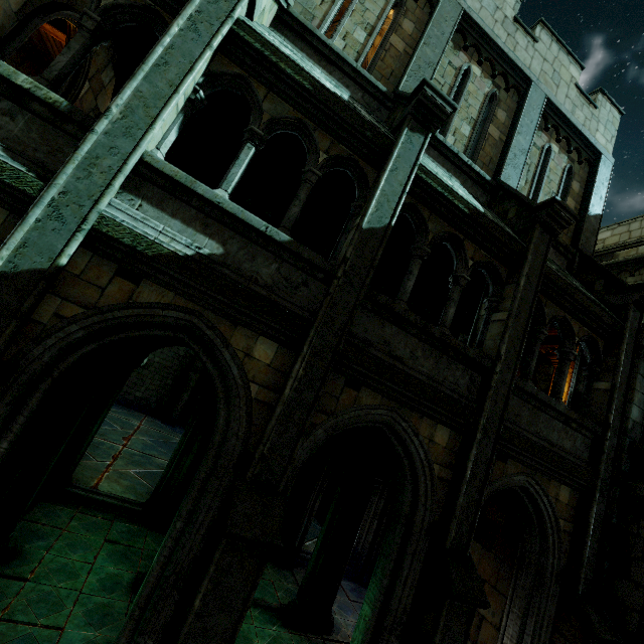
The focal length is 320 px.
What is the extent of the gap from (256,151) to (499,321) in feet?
16.4

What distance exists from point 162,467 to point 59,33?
12810mm

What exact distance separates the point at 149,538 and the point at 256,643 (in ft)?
11.1

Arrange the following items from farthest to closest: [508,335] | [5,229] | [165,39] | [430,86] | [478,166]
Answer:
[478,166] → [508,335] → [430,86] → [165,39] → [5,229]

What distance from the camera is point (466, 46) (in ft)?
26.2

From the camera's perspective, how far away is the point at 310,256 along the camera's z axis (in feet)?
14.5

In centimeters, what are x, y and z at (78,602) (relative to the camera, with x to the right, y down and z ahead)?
(-390, 449, 516)

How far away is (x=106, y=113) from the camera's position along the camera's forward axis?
139 inches

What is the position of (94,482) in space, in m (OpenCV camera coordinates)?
(-6.06, 4.27, 8.56)

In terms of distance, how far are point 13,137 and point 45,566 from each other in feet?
22.0

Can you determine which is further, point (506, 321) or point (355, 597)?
point (355, 597)

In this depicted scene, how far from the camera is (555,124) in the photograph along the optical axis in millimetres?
9094

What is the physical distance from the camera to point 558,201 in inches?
232

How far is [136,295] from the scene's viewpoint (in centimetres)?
375

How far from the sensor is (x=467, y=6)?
7887mm

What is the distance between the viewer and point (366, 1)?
7.07 m

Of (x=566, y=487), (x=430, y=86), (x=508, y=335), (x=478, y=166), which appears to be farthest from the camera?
(x=478, y=166)

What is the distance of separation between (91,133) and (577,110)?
482 inches

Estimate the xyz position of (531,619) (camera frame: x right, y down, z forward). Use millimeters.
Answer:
(3780, 5357, 5801)

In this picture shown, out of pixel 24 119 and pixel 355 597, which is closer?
pixel 24 119

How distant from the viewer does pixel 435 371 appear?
5234 millimetres

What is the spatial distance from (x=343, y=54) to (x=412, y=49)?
2.11 m

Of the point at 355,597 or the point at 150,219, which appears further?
the point at 355,597
